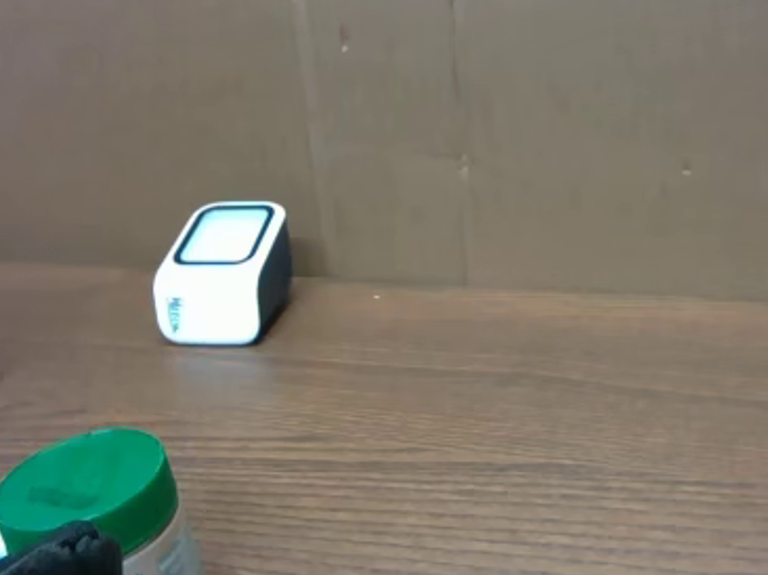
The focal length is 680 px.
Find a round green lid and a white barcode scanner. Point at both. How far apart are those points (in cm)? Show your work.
Round green lid: at (99, 479), depth ≈ 27.7 cm
White barcode scanner: at (225, 273), depth ≈ 54.6 cm
Gap in the image plane ≈ 10.7 cm
Depth gap = 54.6 − 27.7 = 26.9 cm
Straight-line distance = √(gap in the image plane² + depth gap²) = √(10.7² + 26.9²) = 28.9 cm
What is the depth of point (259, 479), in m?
0.41
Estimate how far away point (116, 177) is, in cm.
72.0
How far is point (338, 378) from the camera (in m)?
0.51
